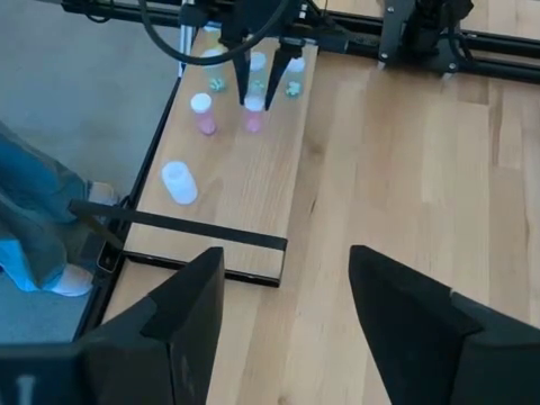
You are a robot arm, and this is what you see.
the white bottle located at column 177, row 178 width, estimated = 3.2 centimeters
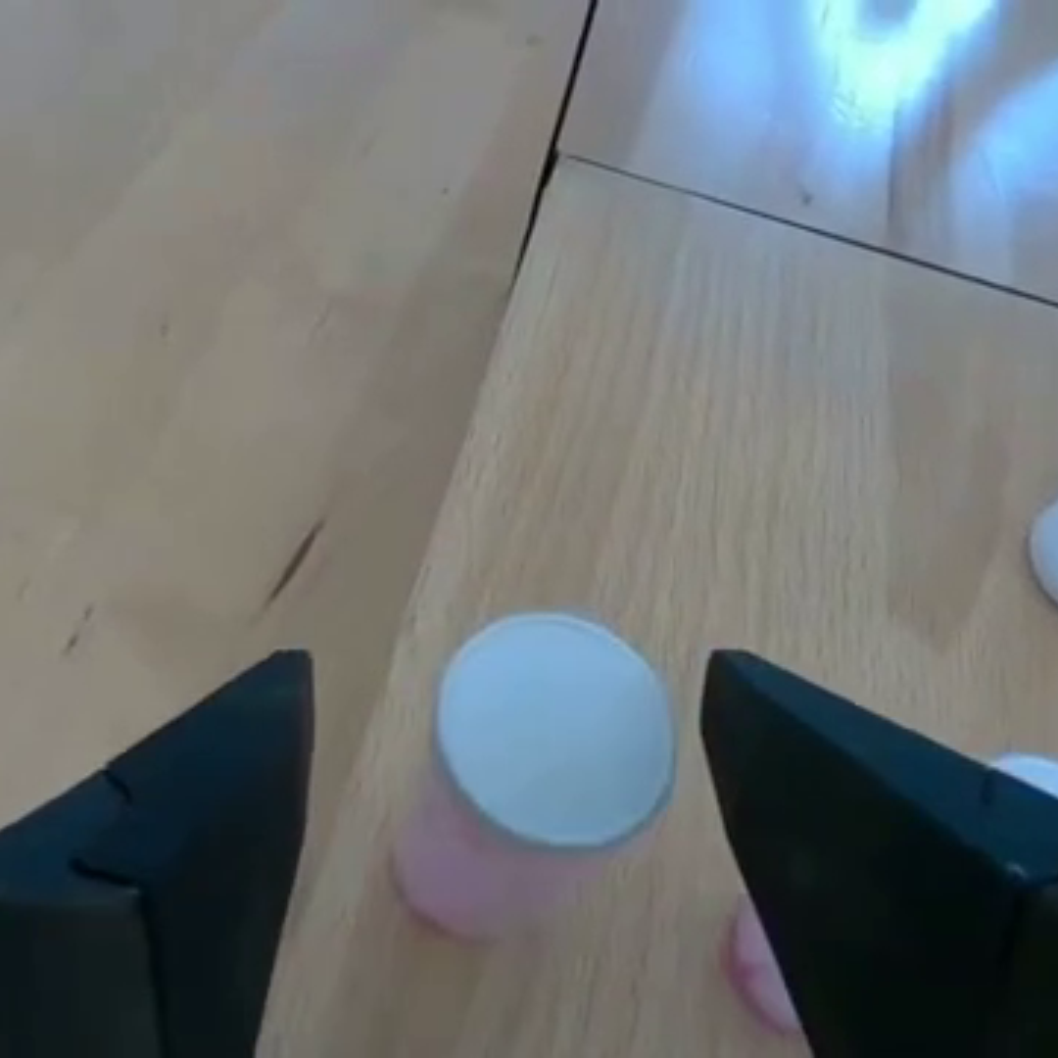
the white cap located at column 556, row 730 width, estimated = 2.6 centimeters
